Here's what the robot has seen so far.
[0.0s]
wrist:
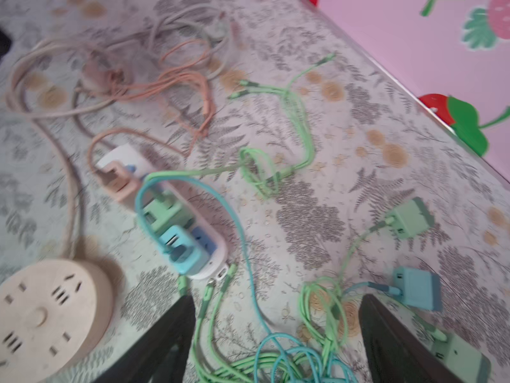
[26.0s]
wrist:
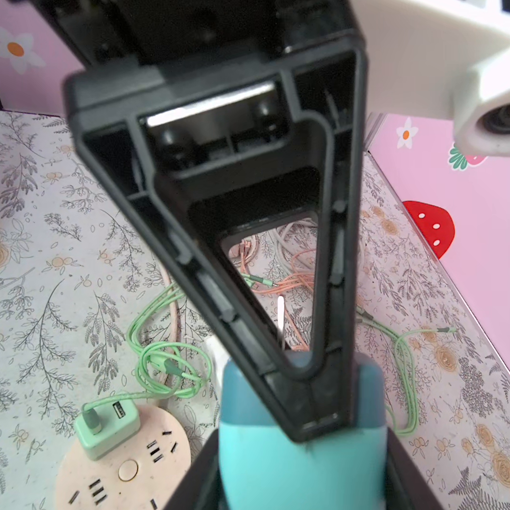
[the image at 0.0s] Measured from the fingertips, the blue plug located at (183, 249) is 130 millimeters away.
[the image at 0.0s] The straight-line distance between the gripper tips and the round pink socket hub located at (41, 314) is 257 millimeters.
